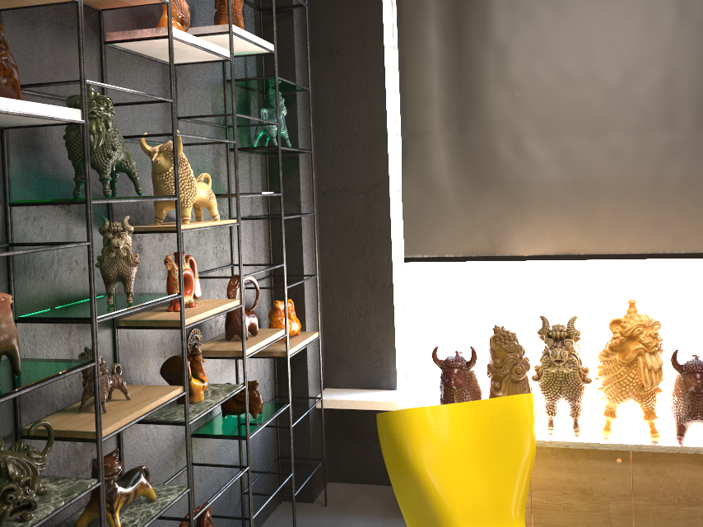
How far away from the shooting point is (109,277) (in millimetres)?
2275

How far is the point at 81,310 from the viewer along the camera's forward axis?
2227 millimetres

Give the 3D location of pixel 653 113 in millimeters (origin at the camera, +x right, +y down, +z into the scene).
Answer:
(1593, -791, 3752)

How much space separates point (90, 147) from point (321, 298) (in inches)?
91.5

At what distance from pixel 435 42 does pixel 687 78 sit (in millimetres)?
1349

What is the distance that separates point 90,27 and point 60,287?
2.94 ft

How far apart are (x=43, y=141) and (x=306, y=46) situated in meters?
2.16

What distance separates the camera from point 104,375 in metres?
2.31

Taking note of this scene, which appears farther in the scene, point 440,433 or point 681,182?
point 681,182

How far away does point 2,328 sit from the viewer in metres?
1.88

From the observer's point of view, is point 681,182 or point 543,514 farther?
point 681,182

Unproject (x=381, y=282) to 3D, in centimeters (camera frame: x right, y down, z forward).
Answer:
(17, 11, 424)

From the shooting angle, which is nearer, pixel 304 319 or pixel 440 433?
pixel 440 433

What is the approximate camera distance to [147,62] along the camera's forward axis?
9.27 feet

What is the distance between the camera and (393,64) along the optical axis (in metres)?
4.31

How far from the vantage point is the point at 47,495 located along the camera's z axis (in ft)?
6.62

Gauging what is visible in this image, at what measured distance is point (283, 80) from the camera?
3.50 metres

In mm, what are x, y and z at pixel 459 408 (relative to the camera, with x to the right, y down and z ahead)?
(429, 568, 2923)

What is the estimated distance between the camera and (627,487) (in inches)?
134

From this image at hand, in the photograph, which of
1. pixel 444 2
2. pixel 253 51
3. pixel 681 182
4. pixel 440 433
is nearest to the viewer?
pixel 440 433

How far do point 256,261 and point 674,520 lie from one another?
2.34 metres

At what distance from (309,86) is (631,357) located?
211 centimetres

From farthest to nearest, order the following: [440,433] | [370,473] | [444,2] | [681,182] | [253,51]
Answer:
[370,473], [444,2], [681,182], [253,51], [440,433]
